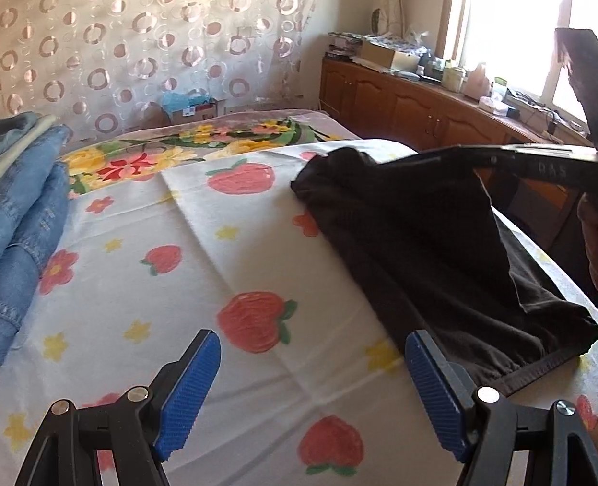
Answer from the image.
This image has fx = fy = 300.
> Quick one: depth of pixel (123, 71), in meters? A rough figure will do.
1.41m
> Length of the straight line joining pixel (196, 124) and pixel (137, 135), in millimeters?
277mm
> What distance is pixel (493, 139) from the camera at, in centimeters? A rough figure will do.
106cm
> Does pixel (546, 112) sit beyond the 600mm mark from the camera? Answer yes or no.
yes
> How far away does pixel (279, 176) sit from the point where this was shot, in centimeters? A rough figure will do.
34cm
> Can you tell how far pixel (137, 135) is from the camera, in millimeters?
1125mm
